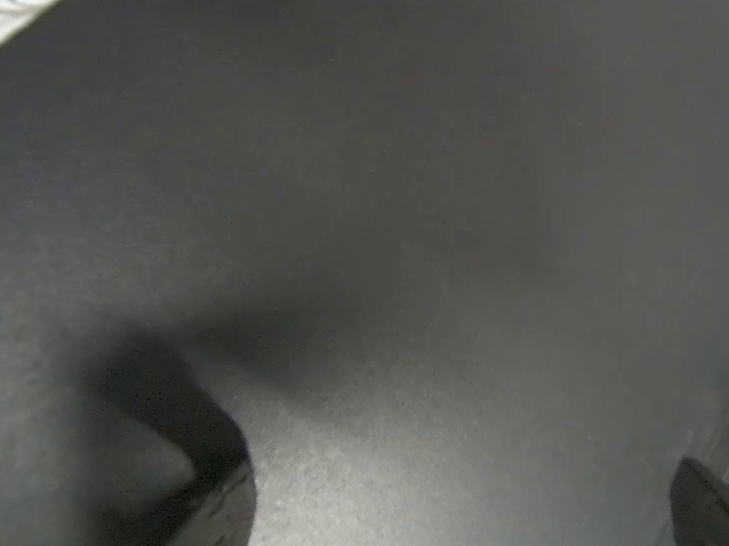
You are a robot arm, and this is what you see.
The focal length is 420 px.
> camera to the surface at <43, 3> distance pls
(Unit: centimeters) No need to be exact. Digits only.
9
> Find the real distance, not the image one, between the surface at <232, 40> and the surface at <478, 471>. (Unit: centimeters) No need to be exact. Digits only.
12
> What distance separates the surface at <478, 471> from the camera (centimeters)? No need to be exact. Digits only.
13
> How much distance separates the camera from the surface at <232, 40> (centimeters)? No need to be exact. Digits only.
9
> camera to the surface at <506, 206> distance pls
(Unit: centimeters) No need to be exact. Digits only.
11
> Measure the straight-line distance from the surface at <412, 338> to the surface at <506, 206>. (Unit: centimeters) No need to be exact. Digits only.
4
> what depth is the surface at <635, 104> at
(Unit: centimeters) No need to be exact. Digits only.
12
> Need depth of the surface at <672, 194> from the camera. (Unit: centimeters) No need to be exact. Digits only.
13
